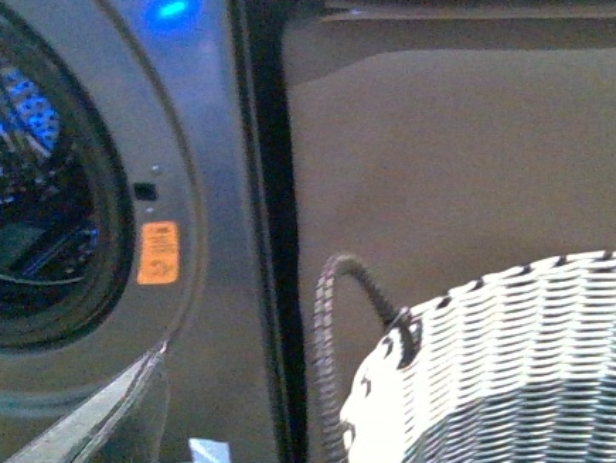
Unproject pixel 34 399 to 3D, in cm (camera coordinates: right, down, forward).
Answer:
(-28.7, 17.8, 60.8)

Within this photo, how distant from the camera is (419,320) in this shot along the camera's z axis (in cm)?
36.0

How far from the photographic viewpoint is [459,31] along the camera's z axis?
1.222ft

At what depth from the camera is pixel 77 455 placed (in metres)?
0.074

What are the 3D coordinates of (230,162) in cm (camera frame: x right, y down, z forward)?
(-5.8, -5.3, 43.2)

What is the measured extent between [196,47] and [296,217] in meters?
0.165

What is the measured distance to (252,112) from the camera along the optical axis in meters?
0.420

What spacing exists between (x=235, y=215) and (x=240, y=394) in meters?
0.192

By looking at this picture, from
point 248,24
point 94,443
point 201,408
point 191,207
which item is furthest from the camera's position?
point 201,408

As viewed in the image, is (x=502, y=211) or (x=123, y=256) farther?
(x=123, y=256)

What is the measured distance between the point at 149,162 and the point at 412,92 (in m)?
0.209

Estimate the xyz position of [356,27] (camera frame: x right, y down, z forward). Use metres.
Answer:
(0.033, -0.141, 0.387)

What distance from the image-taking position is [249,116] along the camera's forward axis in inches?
16.49

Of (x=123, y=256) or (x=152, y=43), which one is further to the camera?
(x=123, y=256)

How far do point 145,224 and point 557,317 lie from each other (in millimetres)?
343

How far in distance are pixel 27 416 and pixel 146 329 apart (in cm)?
20.8

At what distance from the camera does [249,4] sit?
38.9 centimetres

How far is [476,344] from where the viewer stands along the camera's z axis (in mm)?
416

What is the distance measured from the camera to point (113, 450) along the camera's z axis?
81mm

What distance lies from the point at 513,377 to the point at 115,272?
353 millimetres

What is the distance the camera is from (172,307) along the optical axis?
0.512 metres

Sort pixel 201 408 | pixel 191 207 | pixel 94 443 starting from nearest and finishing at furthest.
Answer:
pixel 94 443, pixel 191 207, pixel 201 408

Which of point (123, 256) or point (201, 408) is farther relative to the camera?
point (201, 408)
